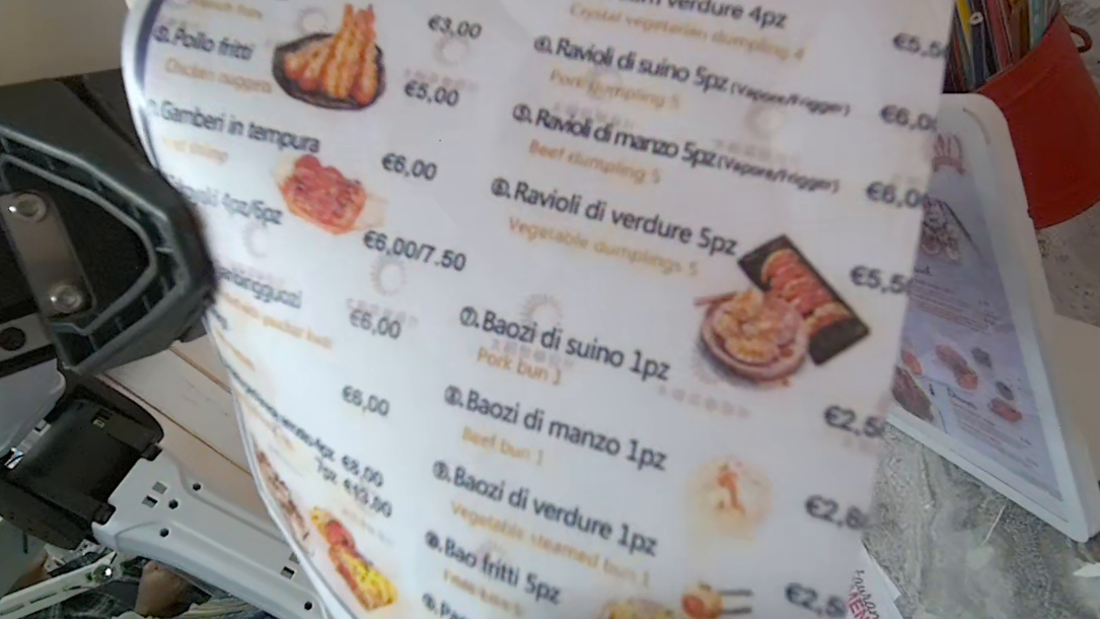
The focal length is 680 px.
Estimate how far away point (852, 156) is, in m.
0.091
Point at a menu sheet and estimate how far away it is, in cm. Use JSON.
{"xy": [536, 112], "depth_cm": 10.3}
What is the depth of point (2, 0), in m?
0.150
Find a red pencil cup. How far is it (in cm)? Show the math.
Position in the image: (1071, 149)
Opposite edges: (1030, 53), (1092, 204)
Span in pixels = √((1092 - 1030)² + (204 - 53)²) = 163 px
Real span ≈ 10.9 cm
Distance = focal length · real span / span in pixels = 680 · 10.9 / 163 = 45.5 cm
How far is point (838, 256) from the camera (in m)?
0.090
